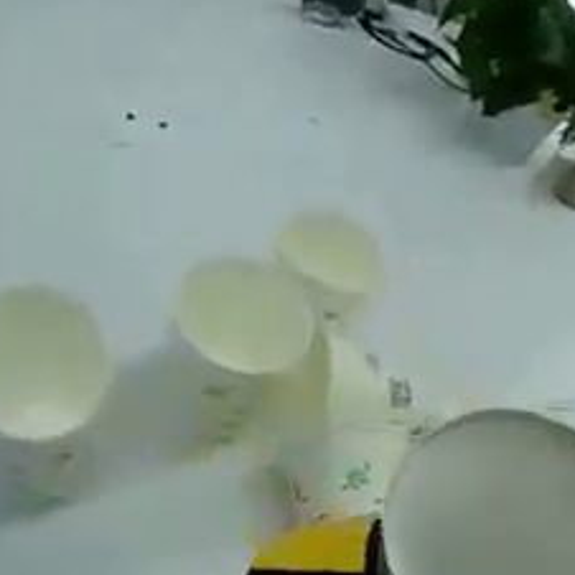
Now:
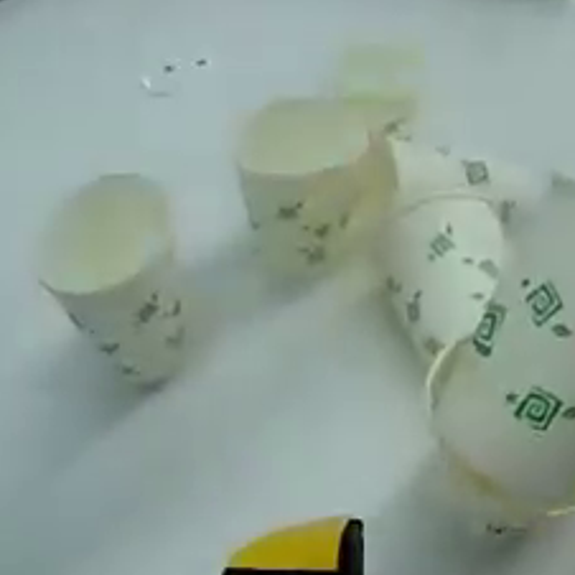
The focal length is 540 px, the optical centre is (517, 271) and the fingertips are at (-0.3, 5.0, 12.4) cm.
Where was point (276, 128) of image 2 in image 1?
[222, 290]
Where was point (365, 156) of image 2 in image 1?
[300, 361]
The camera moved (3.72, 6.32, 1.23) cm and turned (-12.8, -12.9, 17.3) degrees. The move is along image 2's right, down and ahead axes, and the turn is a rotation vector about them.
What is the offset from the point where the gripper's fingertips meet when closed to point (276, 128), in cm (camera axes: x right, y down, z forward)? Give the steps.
Same point in image 1: (222, 290)
Lens distortion: too large to triangulate
Depth ≈ 24.7 cm
Right of the camera ≈ -12.2 cm
Down from the camera ≈ -7.2 cm
From the fingertips = (right, down, depth) - fingertips = (-12.2, -7.2, 24.7) - (-0.3, 5.0, 12.4) = (-11.9, -12.2, 12.3) cm
Would the fingertips close on that exact spot? no
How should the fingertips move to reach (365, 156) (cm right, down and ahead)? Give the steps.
Same point in image 1: (300, 361)
Lens distortion: too large to triangulate
Depth ≈ 25.2 cm
Right of the camera ≈ -7.5 cm
Down from the camera ≈ -5.6 cm
From the fingertips = (right, down, depth) - fingertips = (-7.5, -5.6, 25.2) - (-0.3, 5.0, 12.4) = (-7.2, -10.6, 12.8) cm
Would the fingertips close on that exact spot? no
